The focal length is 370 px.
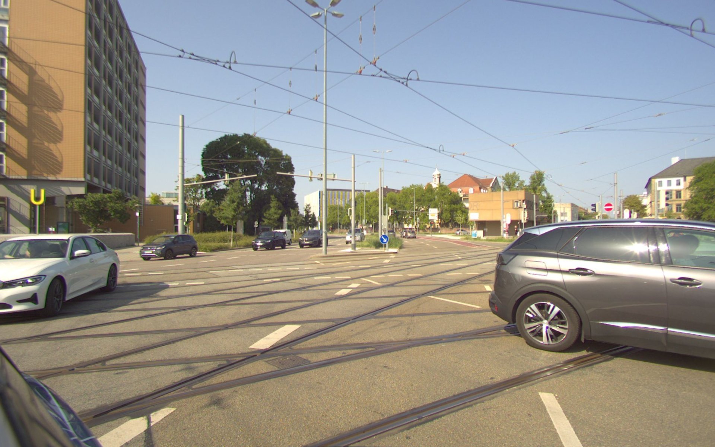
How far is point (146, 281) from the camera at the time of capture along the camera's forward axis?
10466mm

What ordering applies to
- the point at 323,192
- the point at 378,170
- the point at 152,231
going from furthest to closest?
the point at 152,231 → the point at 378,170 → the point at 323,192

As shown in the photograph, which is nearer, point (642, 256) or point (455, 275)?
point (642, 256)

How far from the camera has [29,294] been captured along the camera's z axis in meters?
6.45

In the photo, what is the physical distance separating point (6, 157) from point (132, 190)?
94.6ft

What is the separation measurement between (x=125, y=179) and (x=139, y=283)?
68314mm

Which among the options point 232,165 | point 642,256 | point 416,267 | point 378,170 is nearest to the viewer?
point 642,256

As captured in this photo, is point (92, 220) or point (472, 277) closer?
point (472, 277)

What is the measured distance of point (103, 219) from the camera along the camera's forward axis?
46066 mm

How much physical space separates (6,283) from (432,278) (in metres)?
9.11

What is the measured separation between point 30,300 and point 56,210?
2021 inches

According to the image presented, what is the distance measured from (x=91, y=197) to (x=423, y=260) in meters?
52.1

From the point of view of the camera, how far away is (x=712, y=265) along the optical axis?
3537 millimetres

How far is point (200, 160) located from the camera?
72.8 m

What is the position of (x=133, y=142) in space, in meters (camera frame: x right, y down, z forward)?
(-43.71, -15.53, 74.24)

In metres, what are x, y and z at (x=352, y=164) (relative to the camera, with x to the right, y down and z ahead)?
(0.03, -4.38, 29.04)

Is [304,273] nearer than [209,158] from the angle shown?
Yes

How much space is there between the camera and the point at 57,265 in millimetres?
6910

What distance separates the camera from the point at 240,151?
227 feet

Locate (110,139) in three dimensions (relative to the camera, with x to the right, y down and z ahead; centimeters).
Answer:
(-3776, -1254, 5816)

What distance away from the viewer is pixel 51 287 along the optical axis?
6.74m

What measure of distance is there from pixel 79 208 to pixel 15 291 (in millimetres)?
43894

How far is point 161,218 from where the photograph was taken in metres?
52.1
